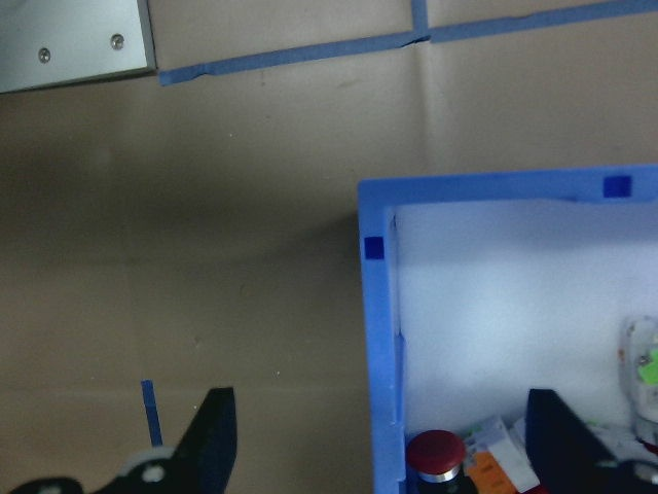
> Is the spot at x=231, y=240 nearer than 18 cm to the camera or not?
no
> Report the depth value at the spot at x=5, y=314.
Approximately 39.8 cm.
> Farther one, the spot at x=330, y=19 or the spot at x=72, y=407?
Probably the spot at x=72, y=407.
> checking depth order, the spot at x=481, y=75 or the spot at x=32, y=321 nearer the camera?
That would be the spot at x=481, y=75.
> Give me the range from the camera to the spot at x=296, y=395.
36.5 cm or so.
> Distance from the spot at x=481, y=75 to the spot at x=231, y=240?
Roughly 20.9 cm.
